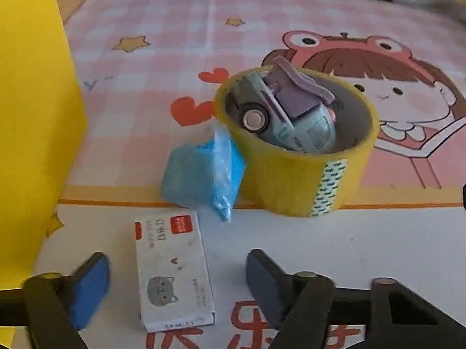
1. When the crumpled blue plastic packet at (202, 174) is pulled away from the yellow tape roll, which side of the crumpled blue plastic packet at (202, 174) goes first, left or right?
left
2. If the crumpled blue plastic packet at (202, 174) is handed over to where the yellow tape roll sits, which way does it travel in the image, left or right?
right
